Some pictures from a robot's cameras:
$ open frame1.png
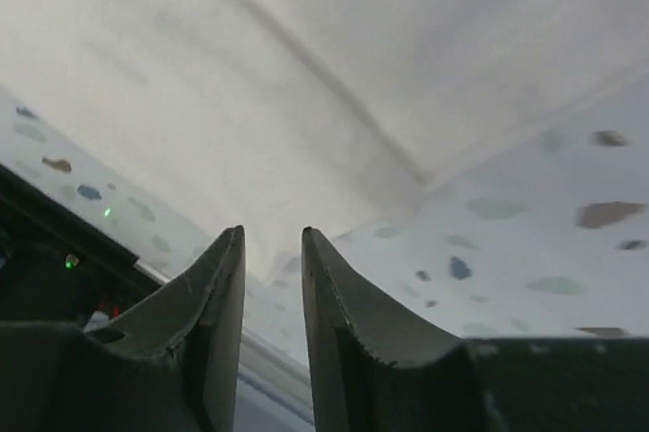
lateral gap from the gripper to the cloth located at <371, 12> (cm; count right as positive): 3.0
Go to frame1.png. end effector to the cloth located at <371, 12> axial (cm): 5.5
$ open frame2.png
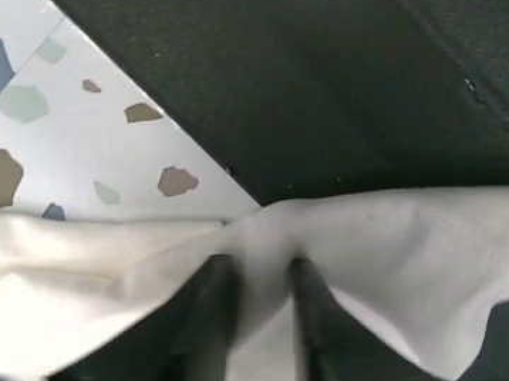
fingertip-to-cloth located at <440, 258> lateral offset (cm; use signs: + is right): 4.5
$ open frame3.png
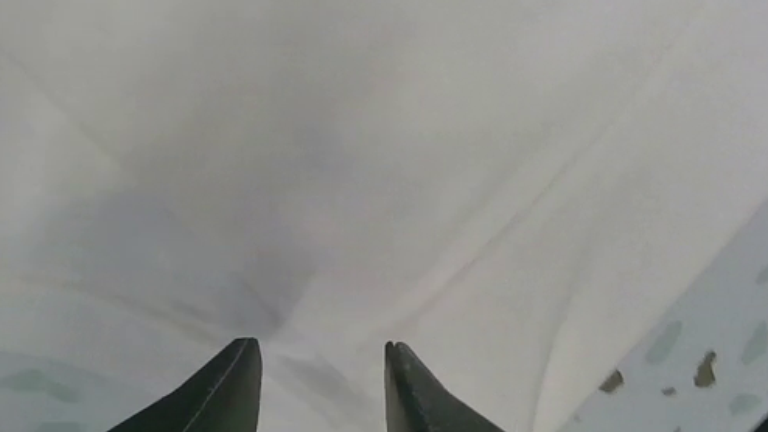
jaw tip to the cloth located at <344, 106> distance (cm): 7.2
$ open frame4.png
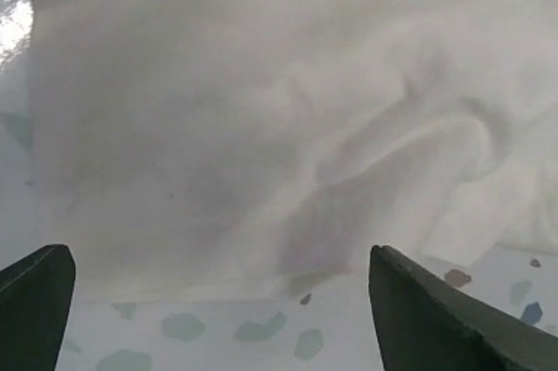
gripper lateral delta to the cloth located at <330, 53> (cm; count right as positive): 3.4
